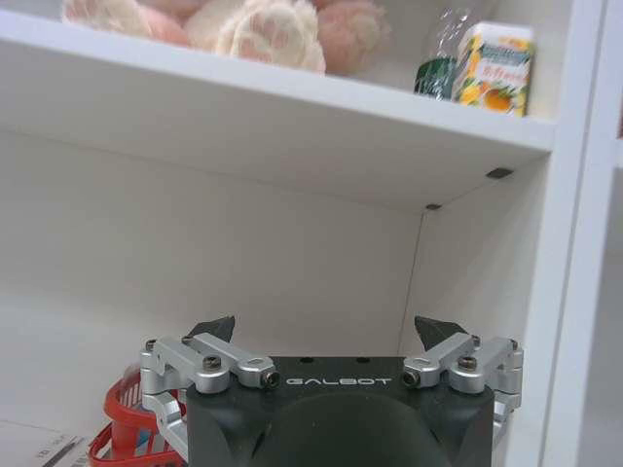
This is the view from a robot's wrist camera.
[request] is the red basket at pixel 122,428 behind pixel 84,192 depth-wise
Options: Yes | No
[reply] No
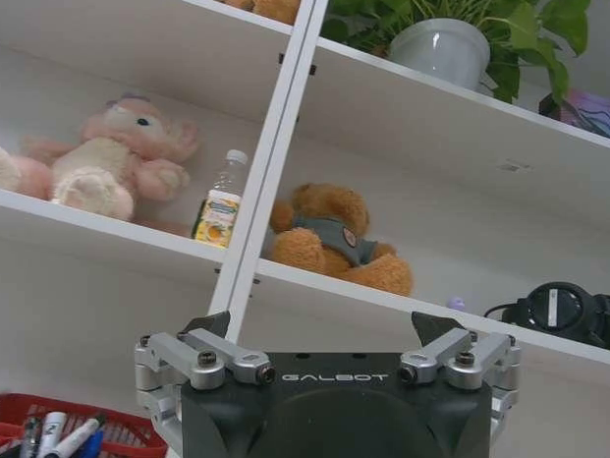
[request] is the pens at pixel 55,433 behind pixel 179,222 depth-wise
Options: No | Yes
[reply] No
